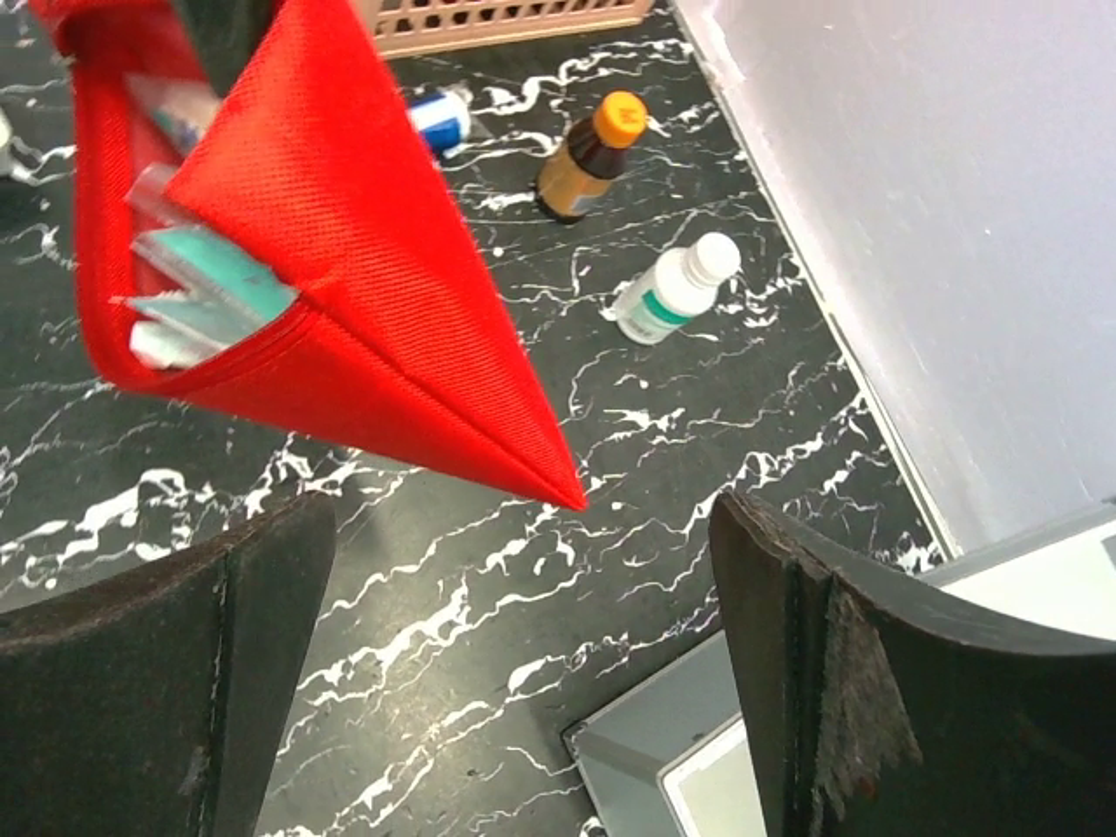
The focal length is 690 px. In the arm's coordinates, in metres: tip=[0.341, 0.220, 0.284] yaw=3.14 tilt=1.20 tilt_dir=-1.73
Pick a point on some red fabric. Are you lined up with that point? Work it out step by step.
Red fabric: at (396, 358)
Where the gripper would land if lowered vertically: (356, 580)
Error right in the picture ≈ -0.028 m, after correcting for the viewing angle (in raw pixels, the point is right of the landing spot)
Error up in the picture ≈ 0.029 m
Picture right, in the arm's axes = (cos(yaw), sin(yaw)) = (cos(3.14), sin(3.14)) = (-1.000, 0.002)
Picture up, in the arm's axes = (-sin(yaw), cos(yaw)) = (-0.002, -1.000)
Move = error right × picture right + error up × picture up = -0.028 × (-1.000, 0.002) + 0.029 × (-0.002, -1.000) = (0.028, -0.029) m
Goal = tip + move = (0.341, 0.220) + (0.028, -0.029) = (0.369, 0.191) m
Distance to move = √(0.028² + (-0.029)²) = 0.040 m
Lined up (within 0.02 m)? 0.040 ≥ 0.02, so no
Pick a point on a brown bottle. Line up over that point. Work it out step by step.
Brown bottle: at (576, 178)
Where the gripper would land if lowered vertically: (356, 580)
Error right in the picture ≈ 0.112 m
Error up in the picture ≈ 0.252 m
Picture right, in the arm's axes = (cos(yaw), sin(yaw)) = (cos(3.14), sin(3.14)) = (-1.000, 0.002)
Picture up, in the arm's axes = (-sin(yaw), cos(yaw)) = (-0.002, -1.000)
Move = error right × picture right + error up × picture up = 0.112 × (-1.000, 0.002) + 0.252 × (-0.002, -1.000) = (-0.113, -0.252) m
Goal = tip + move = (0.341, 0.220) + (-0.113, -0.252) = (0.228, -0.032) m
Distance to move = √((-0.113)² + (-0.252)²) = 0.276 m
Lined up before the move (within 0.02 m)? 0.276 ≥ 0.02, so no
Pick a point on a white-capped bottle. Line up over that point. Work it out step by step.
White-capped bottle: at (675, 292)
Where the gripper would land if lowered vertically: (356, 580)
Error right in the picture ≈ 0.172 m
Error up in the picture ≈ 0.175 m
Picture right, in the arm's axes = (cos(yaw), sin(yaw)) = (cos(3.14), sin(3.14)) = (-1.000, 0.002)
Picture up, in the arm's axes = (-sin(yaw), cos(yaw)) = (-0.002, -1.000)
Move = error right × picture right + error up × picture up = 0.172 × (-1.000, 0.002) + 0.175 × (-0.002, -1.000) = (-0.172, -0.175) m
Goal = tip + move = (0.341, 0.220) + (-0.172, -0.175) = (0.169, 0.045) m
Distance to move = √((-0.172)² + (-0.175)²) = 0.245 m
Lined up before the move (within 0.02 m)? 0.245 ≥ 0.02, so no
